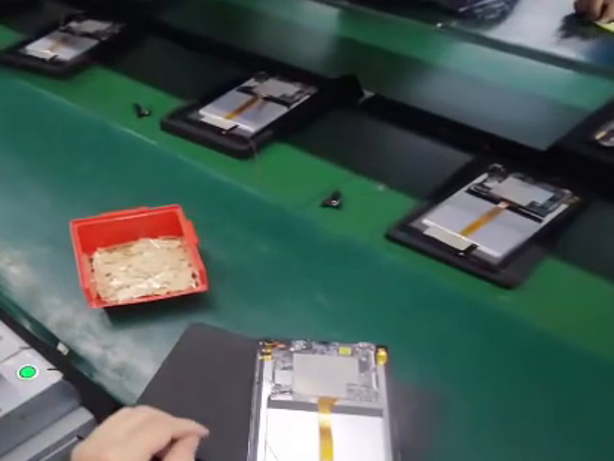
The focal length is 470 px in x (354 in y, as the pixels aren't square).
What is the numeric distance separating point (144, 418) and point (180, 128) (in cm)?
58.5

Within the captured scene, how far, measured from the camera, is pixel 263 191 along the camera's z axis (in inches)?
25.41

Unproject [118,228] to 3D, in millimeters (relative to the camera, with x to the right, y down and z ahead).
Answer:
(-204, -8, 501)

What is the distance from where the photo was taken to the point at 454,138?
2.618ft

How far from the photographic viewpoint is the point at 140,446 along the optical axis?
0.25m

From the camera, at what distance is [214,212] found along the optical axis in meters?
0.60

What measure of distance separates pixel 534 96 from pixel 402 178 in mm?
596

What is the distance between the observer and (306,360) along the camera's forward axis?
1.408 ft

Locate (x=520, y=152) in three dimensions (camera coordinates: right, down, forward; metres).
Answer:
(0.275, -0.127, 0.787)

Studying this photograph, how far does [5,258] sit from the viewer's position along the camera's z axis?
1.672ft

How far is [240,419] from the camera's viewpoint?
1.227 ft

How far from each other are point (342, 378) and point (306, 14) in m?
1.06

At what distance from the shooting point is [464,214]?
0.65 metres

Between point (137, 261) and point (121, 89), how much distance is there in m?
0.47

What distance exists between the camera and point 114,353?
43.2cm

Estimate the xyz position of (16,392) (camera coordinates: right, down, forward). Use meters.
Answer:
(-0.306, 0.222, 0.419)
